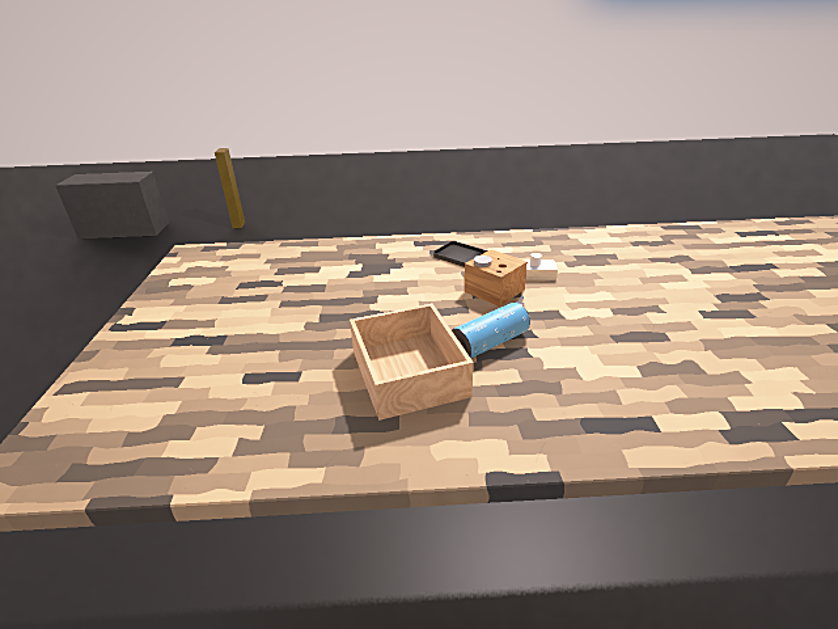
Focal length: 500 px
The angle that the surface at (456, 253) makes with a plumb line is 87°.
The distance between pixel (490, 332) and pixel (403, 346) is 0.14 metres.
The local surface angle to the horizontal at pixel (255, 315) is 0°.
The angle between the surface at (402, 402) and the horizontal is 90°.
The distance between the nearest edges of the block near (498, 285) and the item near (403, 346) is 0.15 metres.
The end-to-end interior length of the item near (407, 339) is 0.15 metres.
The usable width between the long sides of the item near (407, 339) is 0.12 metres.
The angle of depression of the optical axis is 32°.
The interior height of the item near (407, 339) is 0.06 metres.
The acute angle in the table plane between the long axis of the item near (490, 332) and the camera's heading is 55°.
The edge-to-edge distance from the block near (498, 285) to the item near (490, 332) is 0.06 metres.
